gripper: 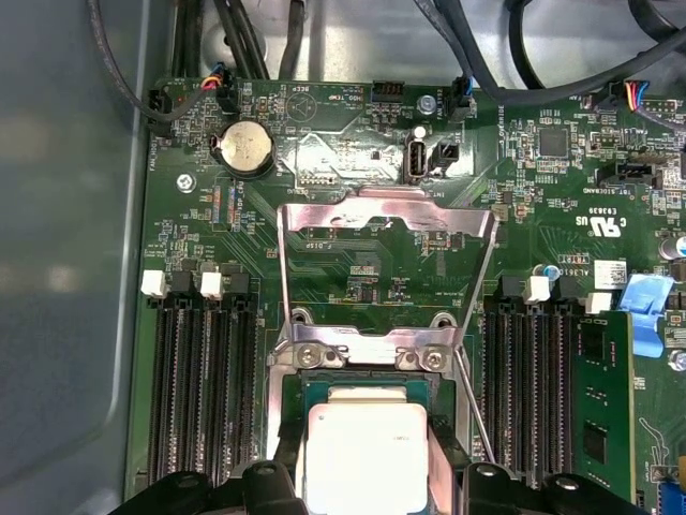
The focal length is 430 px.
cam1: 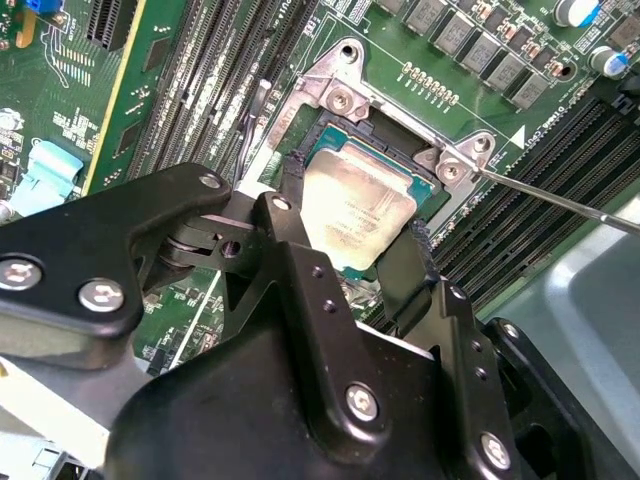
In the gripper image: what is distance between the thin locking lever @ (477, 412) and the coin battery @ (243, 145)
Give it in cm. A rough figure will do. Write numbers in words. thirteen centimetres
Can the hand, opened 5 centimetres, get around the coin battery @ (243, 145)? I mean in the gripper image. yes
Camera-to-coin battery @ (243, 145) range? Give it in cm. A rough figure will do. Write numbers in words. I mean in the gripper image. sixteen centimetres
